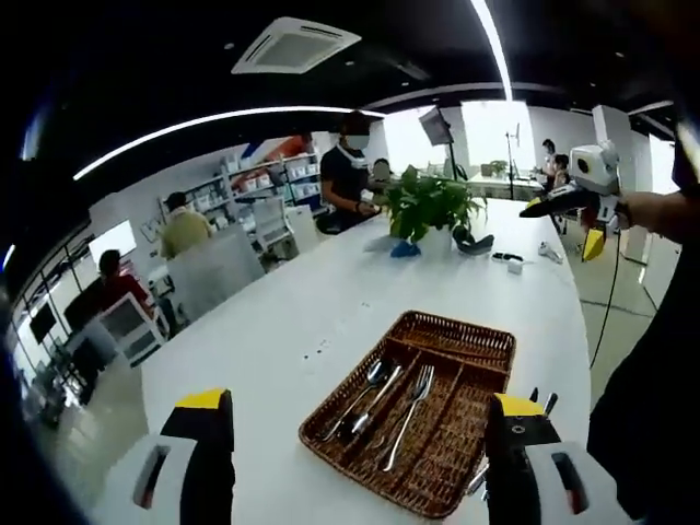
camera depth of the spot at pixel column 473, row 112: 343cm
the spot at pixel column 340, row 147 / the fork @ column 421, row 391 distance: 150cm
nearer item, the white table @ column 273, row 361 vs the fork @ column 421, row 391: the fork
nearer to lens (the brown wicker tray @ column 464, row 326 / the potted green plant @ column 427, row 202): the brown wicker tray
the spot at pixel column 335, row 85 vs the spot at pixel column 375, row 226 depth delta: 168cm
